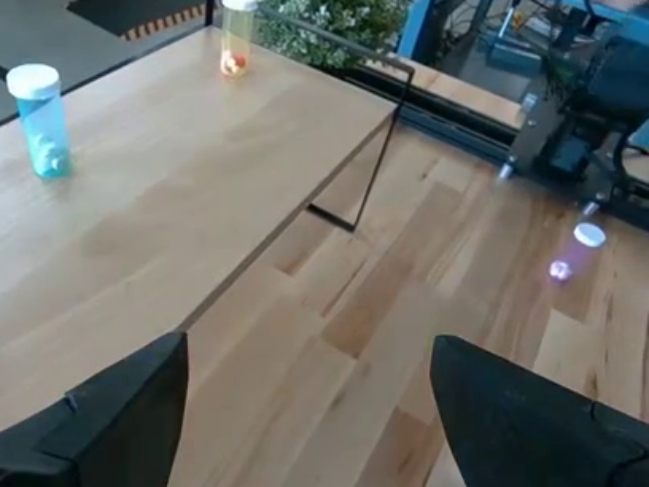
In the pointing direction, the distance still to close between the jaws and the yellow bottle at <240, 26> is 35 cm.
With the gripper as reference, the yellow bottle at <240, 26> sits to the left.
